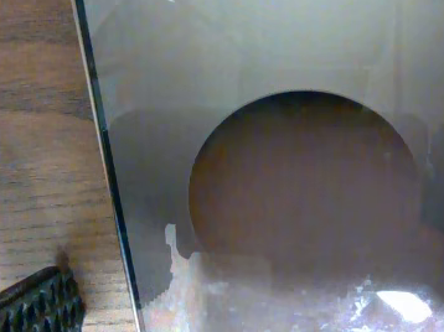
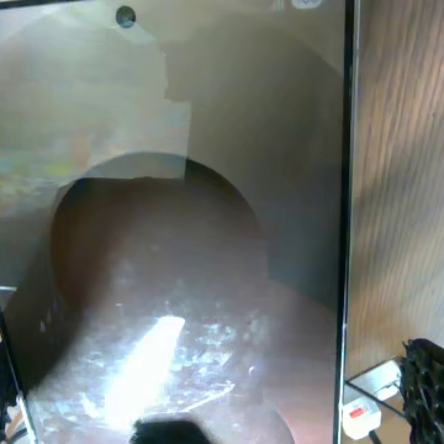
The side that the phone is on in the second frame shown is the left.
